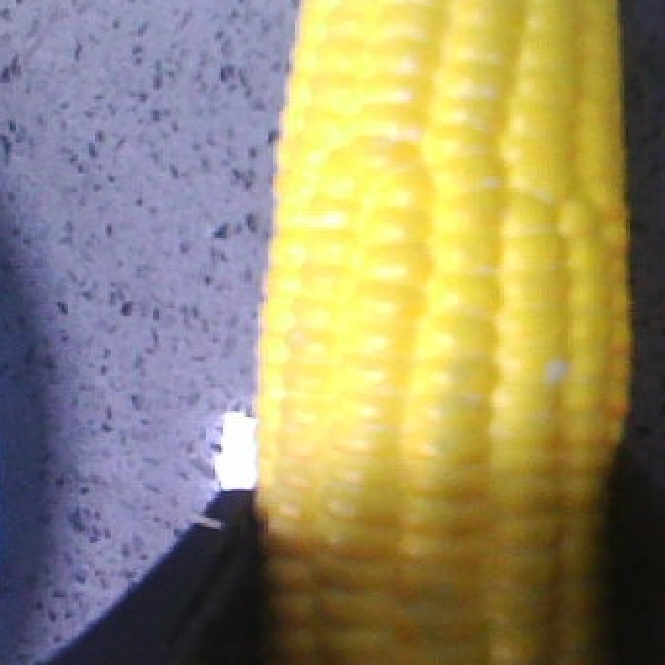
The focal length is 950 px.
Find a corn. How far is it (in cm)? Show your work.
Pixel: (446, 340)
Edges: (262, 316), (629, 316)
Size in pixels = 629 - 262 = 367 px
Physical size ≈ 4.2 cm
Depth = focal length * physical size / size in pixels = 950 * 4.2 / 367 = 10.9 cm
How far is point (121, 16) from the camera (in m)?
0.165
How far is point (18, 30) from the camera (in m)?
0.171
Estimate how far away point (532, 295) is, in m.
0.102
